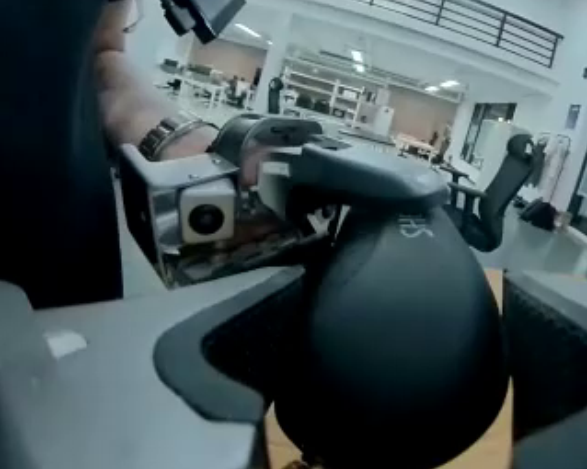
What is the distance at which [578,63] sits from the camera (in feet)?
7.210

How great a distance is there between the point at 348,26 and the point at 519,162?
3.824 metres

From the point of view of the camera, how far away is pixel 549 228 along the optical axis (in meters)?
2.960

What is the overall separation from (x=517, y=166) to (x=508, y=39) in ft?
12.669

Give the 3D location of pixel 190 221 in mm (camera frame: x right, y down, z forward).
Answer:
(-54, -5, 157)

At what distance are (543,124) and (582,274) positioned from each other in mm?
3114

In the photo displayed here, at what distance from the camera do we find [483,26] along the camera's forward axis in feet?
9.730

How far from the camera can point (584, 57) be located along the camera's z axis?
205.8 cm

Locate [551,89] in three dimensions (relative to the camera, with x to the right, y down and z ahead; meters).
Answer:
(4.310, -2.261, 2.896)

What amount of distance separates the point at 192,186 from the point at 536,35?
5669 mm

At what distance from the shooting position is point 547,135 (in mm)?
3130

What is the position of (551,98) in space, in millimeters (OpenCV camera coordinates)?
(4333, -2104, 2969)

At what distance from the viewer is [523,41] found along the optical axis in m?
2.778

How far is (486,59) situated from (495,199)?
362.8 centimetres

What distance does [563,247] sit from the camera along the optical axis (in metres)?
2.463

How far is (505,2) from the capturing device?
261.8 cm

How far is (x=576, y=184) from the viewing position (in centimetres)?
277.0

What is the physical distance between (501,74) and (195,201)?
517.6 centimetres
